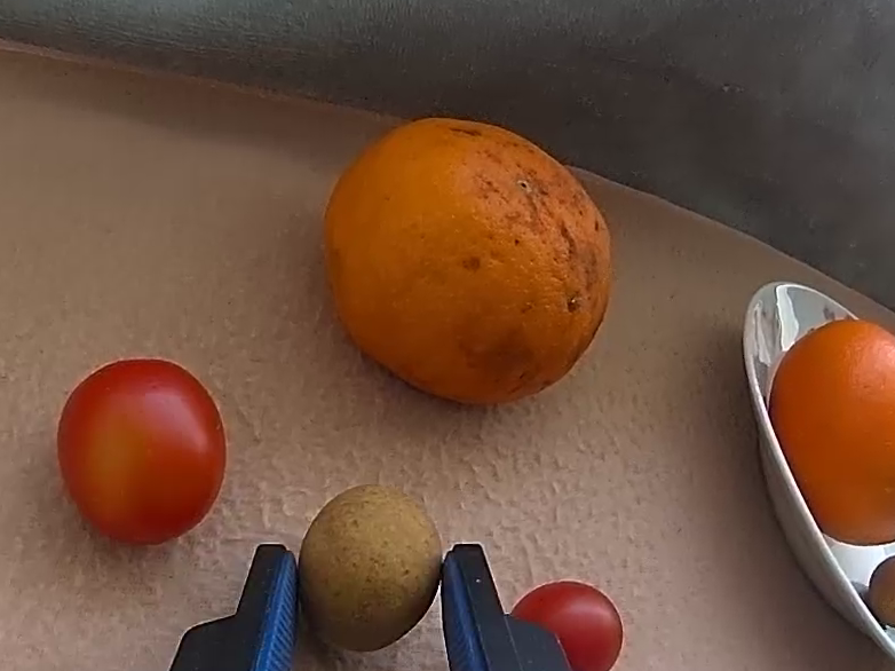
In reality, the small tan round fruit at [373, 545] is 2.4 cm wide.
Along the camera's viewing axis, the red tomato at [139, 432] is 11.3 cm out.
The 3D distance between the grey blanket at [723, 44] and the small tan round fruit at [373, 545] comes to 19.7 cm.
From where the picture was taken, the small tan round fruit at [373, 545] is about 11.6 cm away.
